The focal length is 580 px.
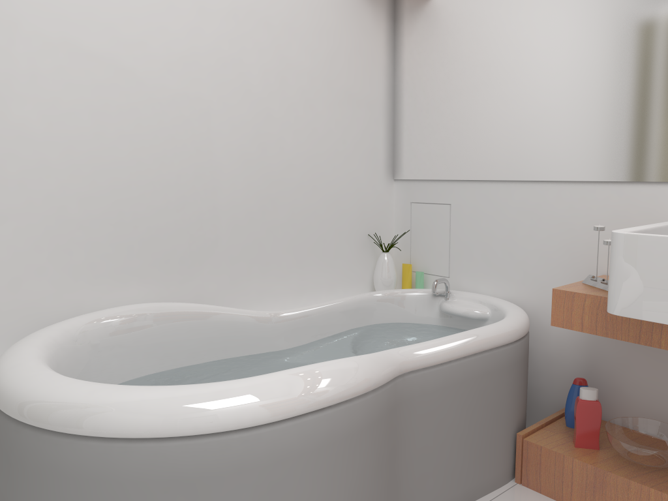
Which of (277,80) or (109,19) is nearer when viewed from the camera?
(109,19)

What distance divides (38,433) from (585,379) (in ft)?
5.66

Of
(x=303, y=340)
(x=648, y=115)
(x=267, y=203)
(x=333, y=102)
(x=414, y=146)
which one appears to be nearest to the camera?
(x=648, y=115)

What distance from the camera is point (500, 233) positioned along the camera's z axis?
2.39m

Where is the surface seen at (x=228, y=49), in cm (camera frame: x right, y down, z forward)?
(-39, -75, 217)

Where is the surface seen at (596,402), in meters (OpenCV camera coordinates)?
(0.86, 0.50, 1.89)

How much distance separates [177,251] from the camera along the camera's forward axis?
211 cm

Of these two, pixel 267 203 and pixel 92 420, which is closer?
pixel 92 420

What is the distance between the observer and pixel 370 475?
1.43 metres

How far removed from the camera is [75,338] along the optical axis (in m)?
1.67

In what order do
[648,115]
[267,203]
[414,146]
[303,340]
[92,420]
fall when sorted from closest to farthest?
[92,420]
[648,115]
[303,340]
[267,203]
[414,146]

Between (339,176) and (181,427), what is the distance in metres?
1.65

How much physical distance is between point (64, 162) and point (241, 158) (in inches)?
25.7

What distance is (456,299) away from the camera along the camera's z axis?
2447 mm

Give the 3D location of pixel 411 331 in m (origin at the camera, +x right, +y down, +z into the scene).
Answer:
(0.32, 0.33, 2.37)

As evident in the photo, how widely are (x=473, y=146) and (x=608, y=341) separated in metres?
0.94

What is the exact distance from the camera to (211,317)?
6.65ft

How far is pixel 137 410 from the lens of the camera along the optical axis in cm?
112

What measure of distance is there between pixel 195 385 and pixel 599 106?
1.67 metres

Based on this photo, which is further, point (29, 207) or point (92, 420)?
point (29, 207)

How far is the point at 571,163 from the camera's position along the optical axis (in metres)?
2.12

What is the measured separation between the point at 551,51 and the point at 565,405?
129cm

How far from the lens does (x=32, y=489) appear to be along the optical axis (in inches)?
47.0
